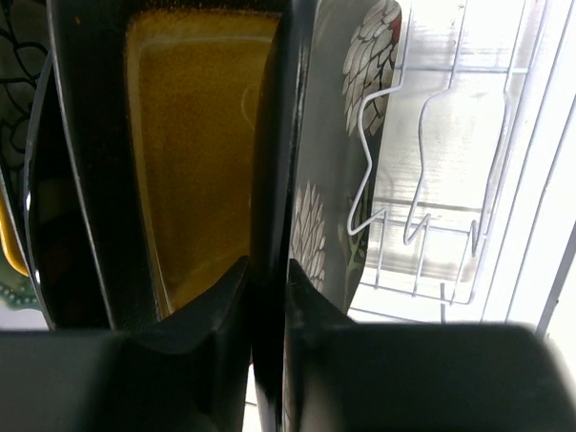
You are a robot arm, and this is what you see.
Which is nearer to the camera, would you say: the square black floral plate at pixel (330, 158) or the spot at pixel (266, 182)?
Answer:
The spot at pixel (266, 182).
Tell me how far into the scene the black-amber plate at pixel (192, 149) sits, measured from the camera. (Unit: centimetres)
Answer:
14.3cm.
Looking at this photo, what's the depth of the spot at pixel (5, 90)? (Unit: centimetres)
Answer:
11.7cm.
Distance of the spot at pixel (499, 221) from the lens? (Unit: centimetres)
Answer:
27.8cm.
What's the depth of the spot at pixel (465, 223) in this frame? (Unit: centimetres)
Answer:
28.7cm.
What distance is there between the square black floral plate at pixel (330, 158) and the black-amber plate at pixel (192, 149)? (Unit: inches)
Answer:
2.5in.
